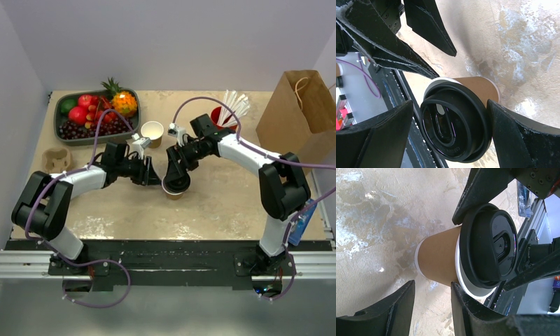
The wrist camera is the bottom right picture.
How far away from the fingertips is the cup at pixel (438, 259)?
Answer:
1.1 in
